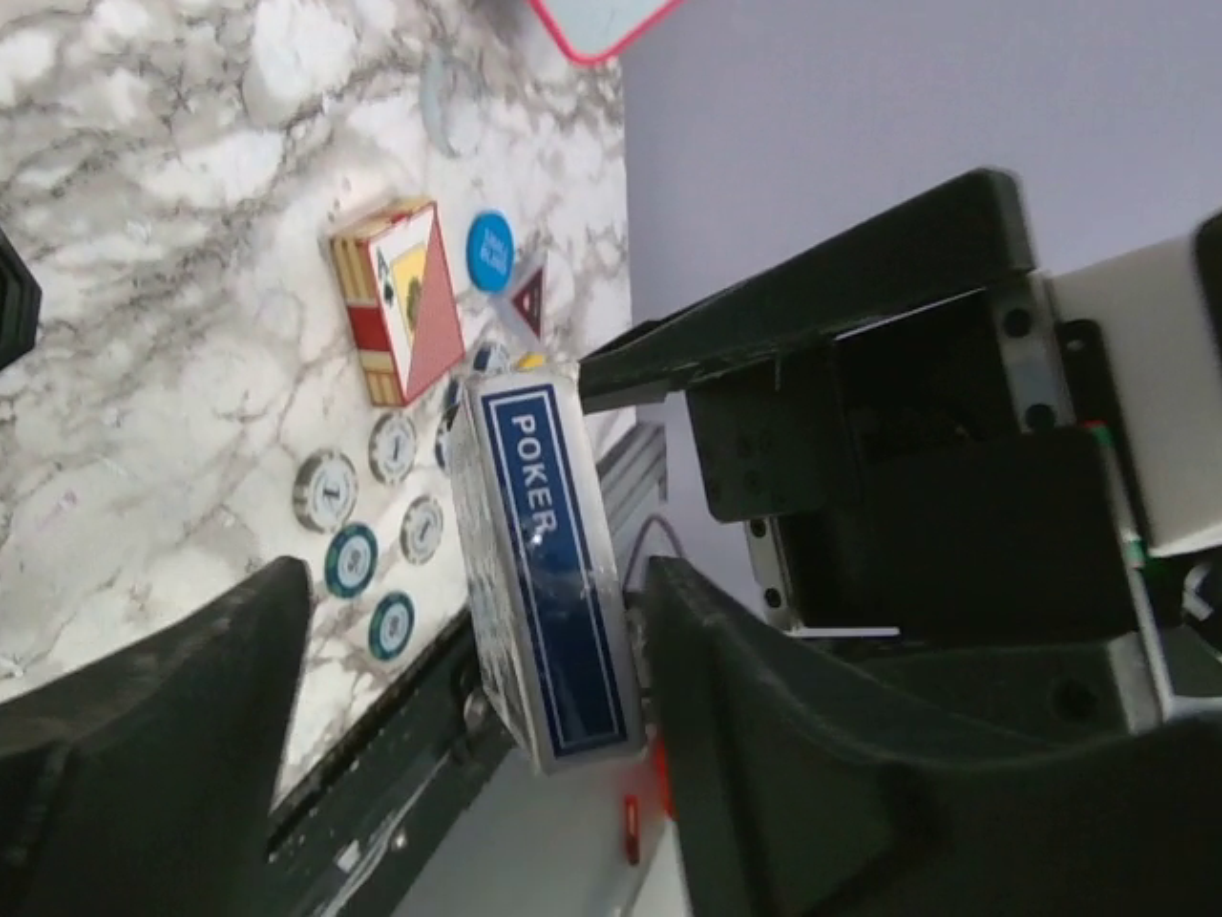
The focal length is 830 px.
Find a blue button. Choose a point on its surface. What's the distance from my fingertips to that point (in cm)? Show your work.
Where the fingertips would meet: pixel (479, 573), depth ~ 14.9 cm
Blue button: pixel (491, 249), depth ~ 51.5 cm
Forward = object depth - fingertip depth = 51.5 - 14.9 = 36.6 cm
Right of the fingertips ~ -1.0 cm
Down from the fingertips ~ -15.5 cm
Distance = sqrt(forward**2 + right**2 + down**2) = sqrt(36.6**2 + (-1.0)**2 + (-15.5)**2) = 39.8 cm
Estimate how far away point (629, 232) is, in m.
0.766
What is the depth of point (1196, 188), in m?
0.577
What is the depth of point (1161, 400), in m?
0.154
